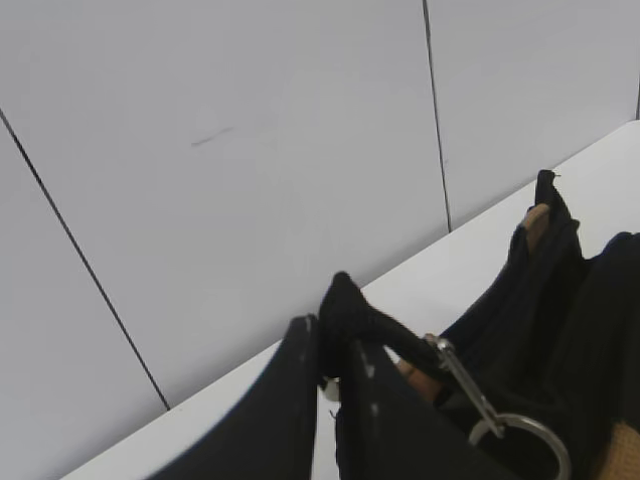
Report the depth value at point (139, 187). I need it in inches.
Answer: 16.1 in.
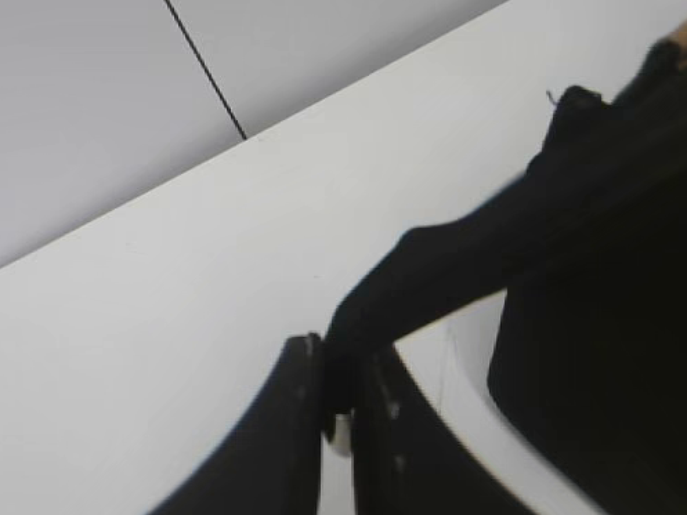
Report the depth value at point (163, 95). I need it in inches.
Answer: 17.1 in.
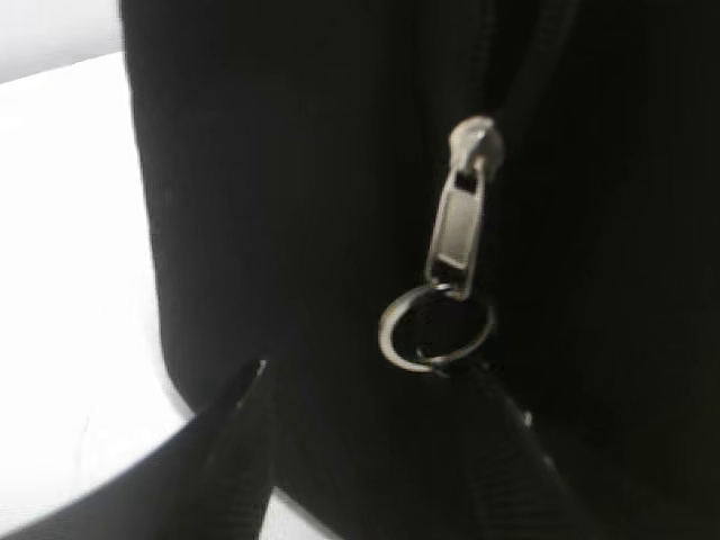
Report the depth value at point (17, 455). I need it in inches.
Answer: 6.3 in.
